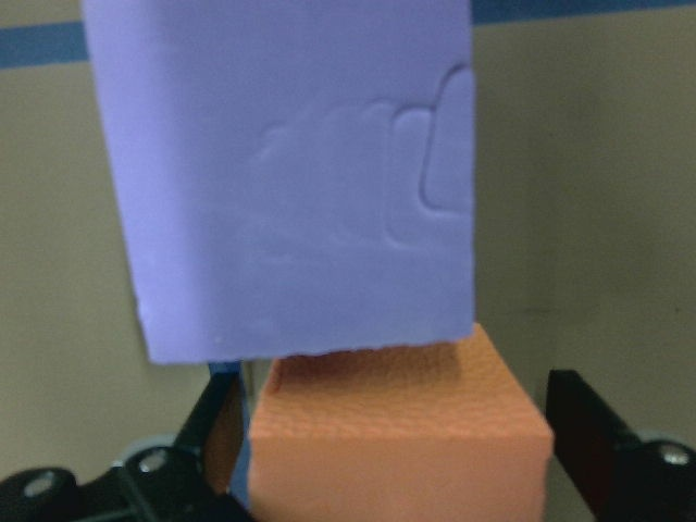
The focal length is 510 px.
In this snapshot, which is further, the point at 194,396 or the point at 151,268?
the point at 194,396

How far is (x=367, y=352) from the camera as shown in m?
0.126

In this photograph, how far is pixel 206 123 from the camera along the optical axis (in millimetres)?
80

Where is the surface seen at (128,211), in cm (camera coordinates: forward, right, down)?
(8.3, -3.7, -0.8)

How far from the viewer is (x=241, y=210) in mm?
83

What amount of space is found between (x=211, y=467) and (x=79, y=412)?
0.069 metres

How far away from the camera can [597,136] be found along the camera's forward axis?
140 millimetres

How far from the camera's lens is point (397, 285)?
3.39 inches

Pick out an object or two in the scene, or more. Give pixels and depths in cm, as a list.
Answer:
- orange block (397,434): 9.7 cm
- purple block (294,174): 8.2 cm

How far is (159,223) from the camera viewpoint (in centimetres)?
8.4

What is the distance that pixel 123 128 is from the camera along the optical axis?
0.081 meters

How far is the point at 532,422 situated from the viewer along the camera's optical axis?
0.324ft

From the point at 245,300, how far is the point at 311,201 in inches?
0.80

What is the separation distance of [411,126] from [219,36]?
0.033 meters

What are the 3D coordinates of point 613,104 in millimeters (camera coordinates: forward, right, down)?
(138, 70, -42)

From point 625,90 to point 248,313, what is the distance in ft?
0.388

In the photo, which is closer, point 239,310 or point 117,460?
point 239,310
